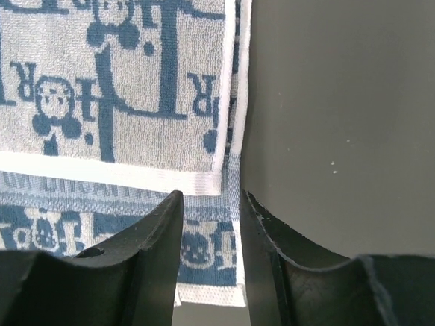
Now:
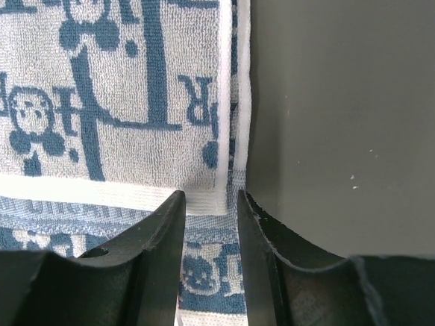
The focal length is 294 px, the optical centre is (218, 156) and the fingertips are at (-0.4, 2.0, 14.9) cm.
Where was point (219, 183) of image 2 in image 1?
[216, 167]
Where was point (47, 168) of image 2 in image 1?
[63, 149]
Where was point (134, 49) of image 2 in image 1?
[151, 49]
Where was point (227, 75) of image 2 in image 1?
[229, 75]
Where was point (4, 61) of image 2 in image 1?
[35, 53]
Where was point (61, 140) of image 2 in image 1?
[79, 125]
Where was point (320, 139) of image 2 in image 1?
[305, 130]
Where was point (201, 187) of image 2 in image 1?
[200, 169]
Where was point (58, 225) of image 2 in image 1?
[69, 203]
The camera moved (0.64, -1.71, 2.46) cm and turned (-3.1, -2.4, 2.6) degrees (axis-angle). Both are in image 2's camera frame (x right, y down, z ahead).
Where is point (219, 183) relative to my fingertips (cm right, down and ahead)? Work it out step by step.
In image 1: (216, 167)
Lens distortion: small
Corrected for the turn = (216, 167) rotated by (3.1, 2.4, -2.6) degrees = (228, 151)
Parallax in y = 151 - 183 = -32 px
Pixels from centre = 151 - 156 = -5 px
Depth = (focal length * move down - pixels from centre * move ahead) / parallax = (294 * (-1.71) - (-5) * 2.46) / (-32) = (-502.74 - (-12.3)) / (-32) = -490.44 / (-32) = 15.3 cm
Right of the camera = (x - centre x) * depth / focal length = (219 - 218) * 15.3 / 294 = 0.1 cm
Down from the camera = (y - centre y) * depth / focal length = (183 - 156) * 15.3 / 294 = 1.4 cm
From the fingertips = (right, down, depth) - fingertips = (0.1, 1.4, 15.3) - (-0.4, 2.0, 14.9) = (0.5, -0.6, 0.4) cm
Would the fingertips close on that exact spot? maybe
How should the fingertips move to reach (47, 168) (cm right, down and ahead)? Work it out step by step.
In image 1: (63, 149)
Lens distortion: small
Corrected for the turn = (63, 149) rotated by (3.1, 2.4, -2.6) degrees = (78, 140)
Parallax in x = 78 - 47 = 31 px
Pixels from centre = 78 - 218 = -140 px
Depth = (focal length * move right - pixels from centre * move ahead) / parallax = (294 * 0.64 - (-140) * 2.46) / 31 = (188.16 - (-344.4)) / 31 = 532.56 / 31 = 17.2 cm
Right of the camera: about -10.2 cm
Down from the camera: about 0.7 cm
From the fingertips = (right, down, depth) - fingertips = (-10.2, 0.7, 17.2) - (-0.4, 2.0, 14.9) = (-9.8, -1.3, 2.3) cm
Would the fingertips close on that exact spot? no
